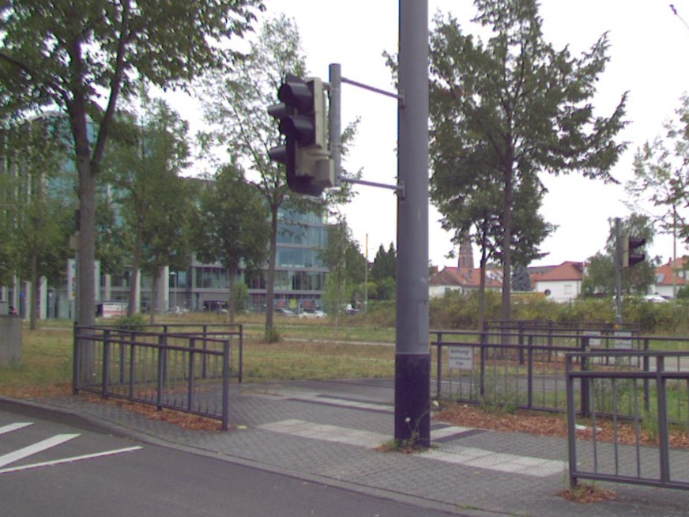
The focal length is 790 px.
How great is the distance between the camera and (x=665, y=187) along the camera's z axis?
29.0 m

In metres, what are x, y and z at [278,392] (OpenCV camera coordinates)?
(-0.92, 1.86, 11.30)

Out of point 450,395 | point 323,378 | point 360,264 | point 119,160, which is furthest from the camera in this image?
point 360,264

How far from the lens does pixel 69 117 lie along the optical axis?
41.1 ft

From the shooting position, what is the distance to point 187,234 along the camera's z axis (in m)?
49.9

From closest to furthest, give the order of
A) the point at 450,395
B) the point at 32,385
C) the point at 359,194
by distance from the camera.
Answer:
the point at 450,395 < the point at 32,385 < the point at 359,194

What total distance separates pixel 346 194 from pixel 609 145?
28.8 feet

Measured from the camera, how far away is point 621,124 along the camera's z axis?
19.3m

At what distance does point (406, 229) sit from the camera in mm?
7320

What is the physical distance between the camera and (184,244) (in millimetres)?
55800

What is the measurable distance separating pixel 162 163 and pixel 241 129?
648 cm

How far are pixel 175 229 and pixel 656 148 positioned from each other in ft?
117

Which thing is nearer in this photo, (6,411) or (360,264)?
(6,411)

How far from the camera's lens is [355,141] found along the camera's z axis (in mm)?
27784

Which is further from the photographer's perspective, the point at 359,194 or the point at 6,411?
the point at 359,194

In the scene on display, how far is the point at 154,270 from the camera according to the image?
57.3 m

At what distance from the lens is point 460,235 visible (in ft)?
120

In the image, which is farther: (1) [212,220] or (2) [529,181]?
(1) [212,220]

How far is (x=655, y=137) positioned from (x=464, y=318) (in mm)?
20988

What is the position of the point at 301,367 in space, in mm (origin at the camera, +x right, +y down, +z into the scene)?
(-820, 2115, 15714)

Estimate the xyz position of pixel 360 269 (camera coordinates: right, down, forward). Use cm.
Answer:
(97, 57, 4336)

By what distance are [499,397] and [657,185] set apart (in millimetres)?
19859

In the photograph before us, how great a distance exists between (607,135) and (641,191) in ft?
37.6
